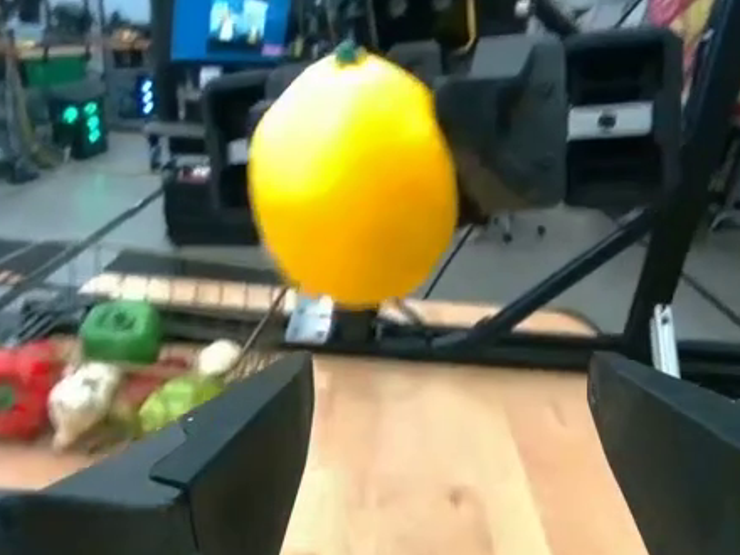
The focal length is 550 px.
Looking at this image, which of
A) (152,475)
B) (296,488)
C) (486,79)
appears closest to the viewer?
(152,475)

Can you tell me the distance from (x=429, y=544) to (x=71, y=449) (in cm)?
32.9

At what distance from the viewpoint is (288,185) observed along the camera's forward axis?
0.418ft

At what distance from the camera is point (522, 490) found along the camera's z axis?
49.6 cm

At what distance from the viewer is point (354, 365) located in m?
0.668

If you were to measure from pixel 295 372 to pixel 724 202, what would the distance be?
5.805 metres

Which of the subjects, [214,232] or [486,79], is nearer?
[486,79]

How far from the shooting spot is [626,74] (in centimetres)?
19.5

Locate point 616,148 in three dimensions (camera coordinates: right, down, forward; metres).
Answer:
(0.092, -0.048, 0.199)

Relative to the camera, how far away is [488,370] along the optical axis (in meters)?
0.683

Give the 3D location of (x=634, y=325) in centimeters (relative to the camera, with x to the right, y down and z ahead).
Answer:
(33.9, 6.1, 67.6)

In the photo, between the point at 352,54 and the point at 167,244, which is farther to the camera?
the point at 167,244

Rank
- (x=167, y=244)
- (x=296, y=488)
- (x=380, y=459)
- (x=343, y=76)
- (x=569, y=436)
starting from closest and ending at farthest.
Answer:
(x=296, y=488) < (x=343, y=76) < (x=380, y=459) < (x=569, y=436) < (x=167, y=244)

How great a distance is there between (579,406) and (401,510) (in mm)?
283

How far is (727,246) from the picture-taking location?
4206 millimetres

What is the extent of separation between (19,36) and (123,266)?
2.882 metres

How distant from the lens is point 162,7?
3.570 ft

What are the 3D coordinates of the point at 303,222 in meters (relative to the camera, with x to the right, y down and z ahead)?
(-0.015, -0.013, 0.128)

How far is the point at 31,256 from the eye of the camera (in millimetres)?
2916

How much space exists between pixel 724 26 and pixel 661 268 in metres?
0.265

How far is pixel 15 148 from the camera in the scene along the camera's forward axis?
4352 mm

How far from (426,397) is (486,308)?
26.0 cm

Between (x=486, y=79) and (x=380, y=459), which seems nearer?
(x=486, y=79)
